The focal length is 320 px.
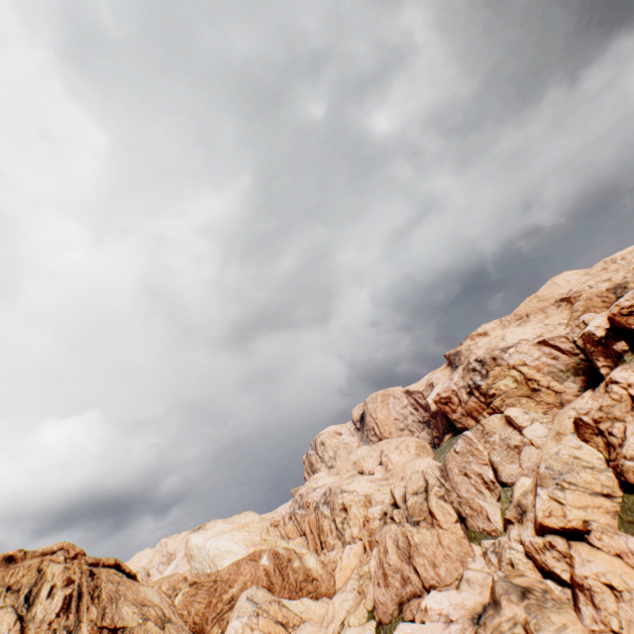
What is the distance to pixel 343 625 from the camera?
3541 centimetres

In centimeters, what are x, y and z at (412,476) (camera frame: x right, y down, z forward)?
(1028, 1721, 3409)

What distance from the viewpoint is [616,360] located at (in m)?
26.7

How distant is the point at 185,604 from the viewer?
145 ft

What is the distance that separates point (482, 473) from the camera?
30406 millimetres

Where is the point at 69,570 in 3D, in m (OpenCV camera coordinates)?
(-27.87, 28.54, 35.75)

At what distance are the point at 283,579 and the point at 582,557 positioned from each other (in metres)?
43.0

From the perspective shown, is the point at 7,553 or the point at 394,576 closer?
the point at 394,576

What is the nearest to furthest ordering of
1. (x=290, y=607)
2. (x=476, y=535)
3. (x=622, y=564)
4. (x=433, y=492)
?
(x=622, y=564)
(x=476, y=535)
(x=433, y=492)
(x=290, y=607)

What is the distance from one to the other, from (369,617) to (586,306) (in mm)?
38898

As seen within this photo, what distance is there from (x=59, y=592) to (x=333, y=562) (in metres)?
44.7

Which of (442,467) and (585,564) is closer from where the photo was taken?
(585,564)

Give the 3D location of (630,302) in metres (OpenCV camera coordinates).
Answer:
(25.36, -1.16, 25.64)

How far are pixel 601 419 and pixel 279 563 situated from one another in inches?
1919

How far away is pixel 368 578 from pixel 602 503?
25.8 metres

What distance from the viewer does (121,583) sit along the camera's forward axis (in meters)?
38.5

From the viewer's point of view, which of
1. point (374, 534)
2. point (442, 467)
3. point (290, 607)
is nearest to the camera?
point (442, 467)

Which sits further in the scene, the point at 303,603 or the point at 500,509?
the point at 303,603

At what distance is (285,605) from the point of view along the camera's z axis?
44.2 meters

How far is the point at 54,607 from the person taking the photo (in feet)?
101

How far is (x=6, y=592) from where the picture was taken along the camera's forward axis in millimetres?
31109

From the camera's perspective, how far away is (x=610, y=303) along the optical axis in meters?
31.0

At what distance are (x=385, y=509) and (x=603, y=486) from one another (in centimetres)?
2159
